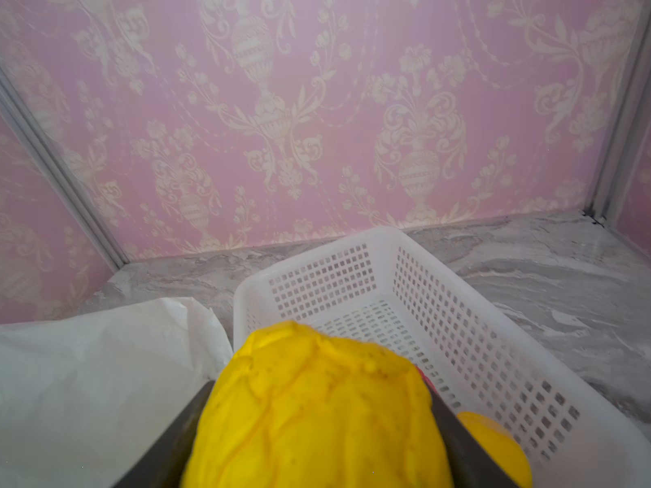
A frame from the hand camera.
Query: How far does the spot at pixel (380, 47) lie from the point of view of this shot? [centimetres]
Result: 47.1
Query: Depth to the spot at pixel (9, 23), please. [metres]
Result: 0.521
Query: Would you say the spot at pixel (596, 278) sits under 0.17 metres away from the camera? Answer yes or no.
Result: No.
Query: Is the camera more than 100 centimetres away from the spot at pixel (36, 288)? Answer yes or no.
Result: No.
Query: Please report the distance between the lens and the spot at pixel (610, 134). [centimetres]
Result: 49.4
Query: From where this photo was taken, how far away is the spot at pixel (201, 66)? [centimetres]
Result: 52.0
